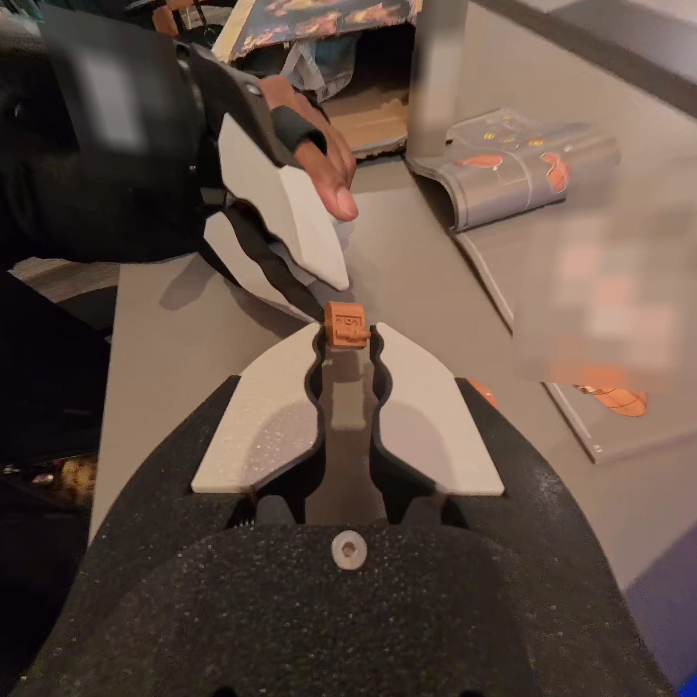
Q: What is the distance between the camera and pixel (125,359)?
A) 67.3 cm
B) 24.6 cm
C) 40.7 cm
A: B)
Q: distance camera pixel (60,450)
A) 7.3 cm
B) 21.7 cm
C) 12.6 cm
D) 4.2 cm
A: B)
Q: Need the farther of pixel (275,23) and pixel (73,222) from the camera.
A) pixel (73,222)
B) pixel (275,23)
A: B)
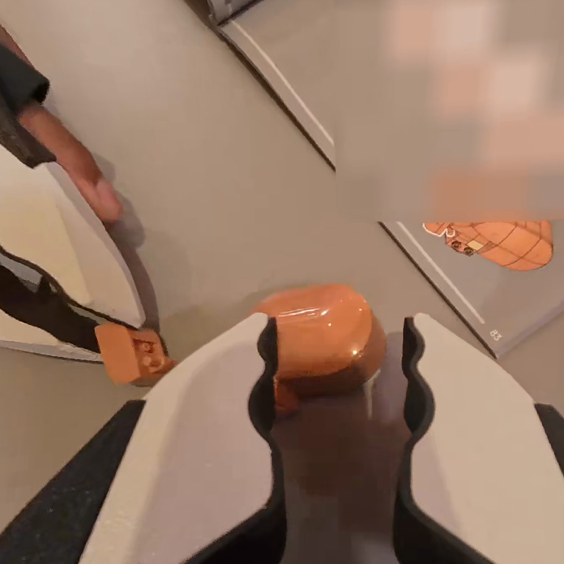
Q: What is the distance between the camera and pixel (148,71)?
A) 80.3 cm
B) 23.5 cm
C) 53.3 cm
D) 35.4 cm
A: B)
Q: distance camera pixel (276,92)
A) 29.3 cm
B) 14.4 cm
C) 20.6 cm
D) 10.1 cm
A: C)
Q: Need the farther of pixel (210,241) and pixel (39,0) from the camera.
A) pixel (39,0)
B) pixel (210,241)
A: A)
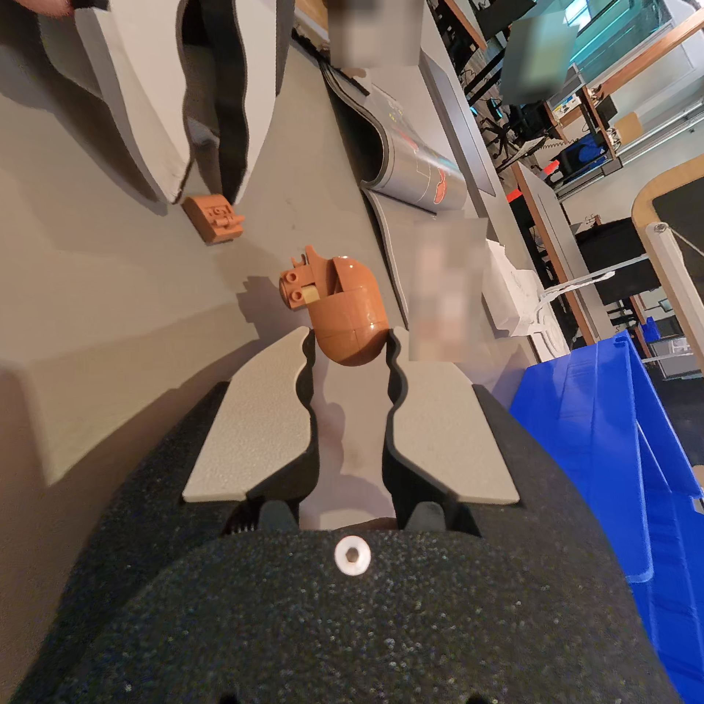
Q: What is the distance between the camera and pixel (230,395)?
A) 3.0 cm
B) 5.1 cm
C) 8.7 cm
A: C)
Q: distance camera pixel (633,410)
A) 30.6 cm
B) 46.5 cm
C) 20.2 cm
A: C)
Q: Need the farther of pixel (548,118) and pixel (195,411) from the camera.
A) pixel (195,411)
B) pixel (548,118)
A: B)
